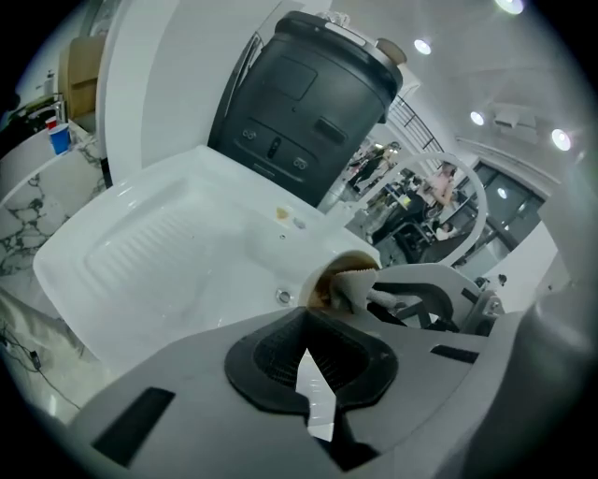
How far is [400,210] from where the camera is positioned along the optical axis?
4.901 feet

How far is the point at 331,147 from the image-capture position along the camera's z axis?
0.459m

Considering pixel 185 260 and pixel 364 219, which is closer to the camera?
pixel 185 260

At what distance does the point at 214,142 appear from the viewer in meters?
0.479

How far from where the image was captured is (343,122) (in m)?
0.397

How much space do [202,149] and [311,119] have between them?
36.1 centimetres

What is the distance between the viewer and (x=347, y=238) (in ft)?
1.473

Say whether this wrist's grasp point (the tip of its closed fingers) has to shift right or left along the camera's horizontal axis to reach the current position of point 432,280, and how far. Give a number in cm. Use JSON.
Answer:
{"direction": "right", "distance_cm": 10.2}

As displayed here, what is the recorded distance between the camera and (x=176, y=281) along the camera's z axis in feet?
0.634

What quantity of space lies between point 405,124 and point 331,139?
219.61 inches

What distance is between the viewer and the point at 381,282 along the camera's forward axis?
0.375 ft

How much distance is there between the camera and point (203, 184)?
288mm

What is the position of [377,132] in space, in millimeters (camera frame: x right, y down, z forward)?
(2440, -3489, 3691)

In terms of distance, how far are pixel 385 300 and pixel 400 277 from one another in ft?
0.079

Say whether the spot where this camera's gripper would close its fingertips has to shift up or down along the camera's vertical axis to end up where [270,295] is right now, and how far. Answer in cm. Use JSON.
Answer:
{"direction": "down", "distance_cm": 10.8}

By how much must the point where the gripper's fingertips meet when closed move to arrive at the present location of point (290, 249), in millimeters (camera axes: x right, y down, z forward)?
(-42, -25, 276)

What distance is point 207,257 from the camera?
25.5 cm

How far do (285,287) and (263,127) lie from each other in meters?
0.562

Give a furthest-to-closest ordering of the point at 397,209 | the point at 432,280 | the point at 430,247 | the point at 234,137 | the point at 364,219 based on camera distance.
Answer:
1. the point at 364,219
2. the point at 397,209
3. the point at 430,247
4. the point at 234,137
5. the point at 432,280

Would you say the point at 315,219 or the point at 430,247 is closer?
the point at 315,219

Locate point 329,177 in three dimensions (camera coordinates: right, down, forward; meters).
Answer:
(0.112, -0.255, 0.555)

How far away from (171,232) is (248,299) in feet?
0.788

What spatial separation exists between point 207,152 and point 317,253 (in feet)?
1.402

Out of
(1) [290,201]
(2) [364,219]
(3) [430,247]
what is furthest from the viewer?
(2) [364,219]

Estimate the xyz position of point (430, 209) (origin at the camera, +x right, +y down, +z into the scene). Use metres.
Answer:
(1.509, -0.352, 1.325)

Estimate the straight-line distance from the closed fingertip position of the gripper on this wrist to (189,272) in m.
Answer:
0.243

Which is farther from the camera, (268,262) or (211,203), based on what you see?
(268,262)
